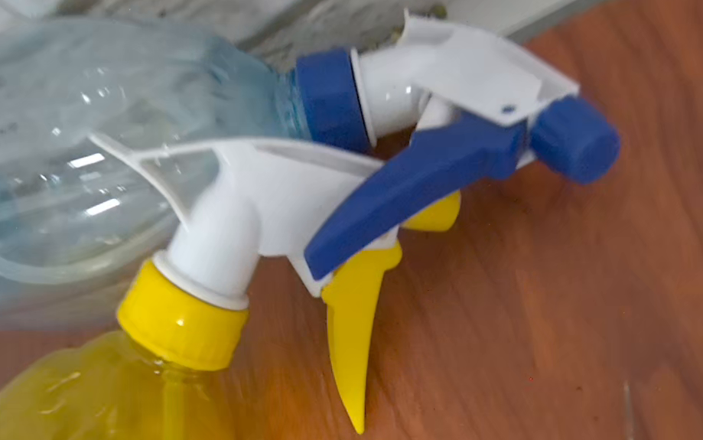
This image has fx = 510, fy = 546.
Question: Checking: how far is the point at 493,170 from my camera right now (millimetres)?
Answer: approx. 132 mm

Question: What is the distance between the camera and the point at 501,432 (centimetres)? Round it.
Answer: approx. 15 cm

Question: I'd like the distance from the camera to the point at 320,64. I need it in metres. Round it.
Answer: approx. 0.16 m

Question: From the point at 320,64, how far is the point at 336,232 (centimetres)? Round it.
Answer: approx. 6 cm

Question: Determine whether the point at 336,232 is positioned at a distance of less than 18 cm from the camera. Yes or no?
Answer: yes

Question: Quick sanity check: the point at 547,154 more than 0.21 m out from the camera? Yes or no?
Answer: no

